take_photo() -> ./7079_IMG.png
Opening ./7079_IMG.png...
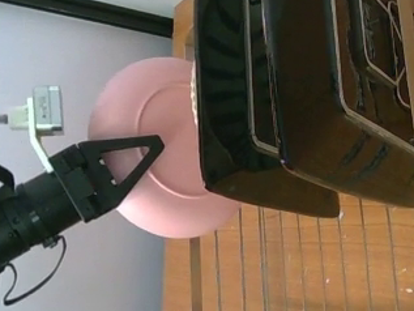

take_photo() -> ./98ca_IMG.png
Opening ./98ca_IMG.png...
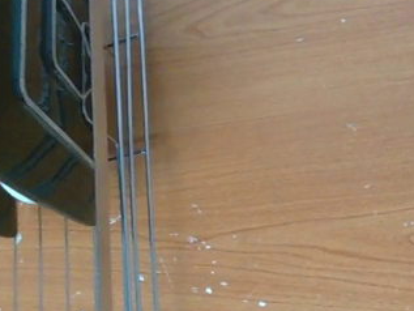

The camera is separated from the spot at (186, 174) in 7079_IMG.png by 0.514 m.
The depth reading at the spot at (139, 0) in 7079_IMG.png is 0.923 m.
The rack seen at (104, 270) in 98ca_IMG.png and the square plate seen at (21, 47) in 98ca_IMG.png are 0.142 m apart.
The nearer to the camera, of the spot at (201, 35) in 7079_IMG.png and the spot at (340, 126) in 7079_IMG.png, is the spot at (340, 126) in 7079_IMG.png.
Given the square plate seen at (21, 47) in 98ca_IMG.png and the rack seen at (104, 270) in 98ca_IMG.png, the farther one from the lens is the rack.
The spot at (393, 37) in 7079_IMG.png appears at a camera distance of 0.369 m.
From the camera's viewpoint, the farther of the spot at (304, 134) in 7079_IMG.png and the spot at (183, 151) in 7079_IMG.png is the spot at (183, 151) in 7079_IMG.png.
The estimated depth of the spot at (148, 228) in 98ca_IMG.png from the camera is 0.432 m.
